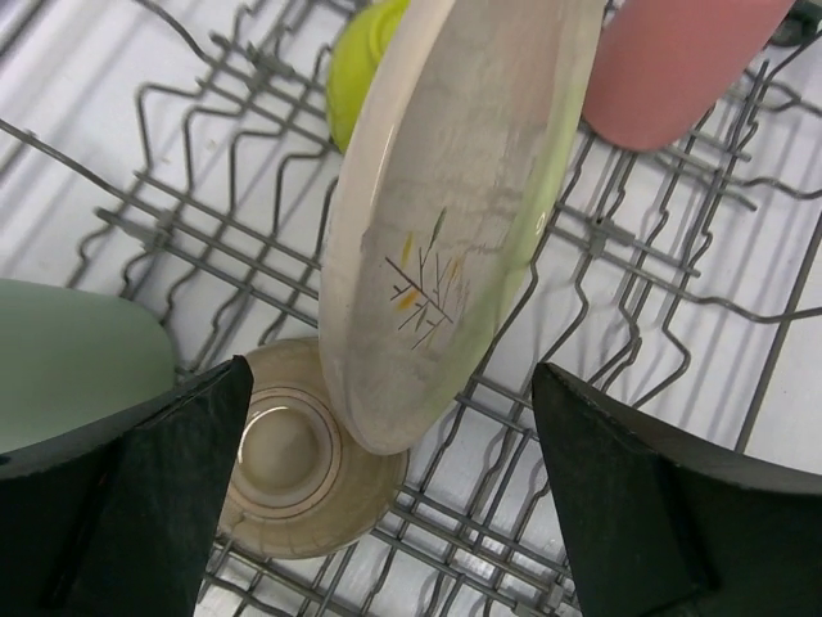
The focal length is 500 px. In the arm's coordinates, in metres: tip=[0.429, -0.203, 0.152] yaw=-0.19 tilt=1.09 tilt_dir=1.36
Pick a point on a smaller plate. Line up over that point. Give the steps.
Smaller plate: pixel (310, 491)
Spot straight below the gripper: (389, 375)
Gap right in the picture ≈ -0.032 m
Gap up in the picture ≈ -0.044 m
Picture right, in the arm's axes = (cos(yaw), sin(yaw)) = (cos(-0.19), sin(-0.19)) = (0.982, -0.189)
Picture up, in the arm's axes = (-sin(yaw), cos(yaw)) = (0.189, 0.982)
Move = gap right · picture right + gap up · picture up = -0.032 · (0.982, -0.189) + (-0.044) · (0.189, 0.982) = (-0.040, -0.037) m
Goal = tip + move = (0.429, -0.203) + (-0.040, -0.037) = (0.389, -0.240) m
Distance to move = √((-0.040)² + (-0.037)²) = 0.054 m
Lined up before the move (within 0.02 m)? 0.054 ≥ 0.02, so no
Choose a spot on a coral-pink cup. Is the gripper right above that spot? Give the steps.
Coral-pink cup: pixel (669, 54)
Spot straight below the gripper: (389, 375)
Gap right in the picture ≈ 0.133 m
Gap up in the picture ≈ 0.162 m
Picture right, in the arm's axes = (cos(yaw), sin(yaw)) = (cos(-0.19), sin(-0.19)) = (0.982, -0.189)
Picture up, in the arm's axes = (-sin(yaw), cos(yaw)) = (0.189, 0.982)
Move = gap right · picture right + gap up · picture up = 0.133 · (0.982, -0.189) + 0.162 · (0.189, 0.982) = (0.161, 0.134) m
Goal = tip + move = (0.429, -0.203) + (0.161, 0.134) = (0.590, -0.069) m
Distance to move = √(0.161² + 0.134²) = 0.209 m
Lined up (within 0.02 m)? 0.209 ≥ 0.02, so no
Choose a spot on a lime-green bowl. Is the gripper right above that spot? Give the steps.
Lime-green bowl: pixel (361, 48)
Spot straight below the gripper: (389, 375)
Gap right in the picture ≈ -0.018 m
Gap up in the picture ≈ 0.175 m
Picture right, in the arm's axes = (cos(yaw), sin(yaw)) = (cos(-0.19), sin(-0.19)) = (0.982, -0.189)
Picture up, in the arm's axes = (-sin(yaw), cos(yaw)) = (0.189, 0.982)
Move = gap right · picture right + gap up · picture up = -0.018 · (0.982, -0.189) + 0.175 · (0.189, 0.982) = (0.015, 0.175) m
Goal = tip + move = (0.429, -0.203) + (0.015, 0.175) = (0.444, -0.028) m
Distance to move = √(0.015² + 0.175²) = 0.176 m
Lined up (within 0.02 m)? 0.176 ≥ 0.02, so no
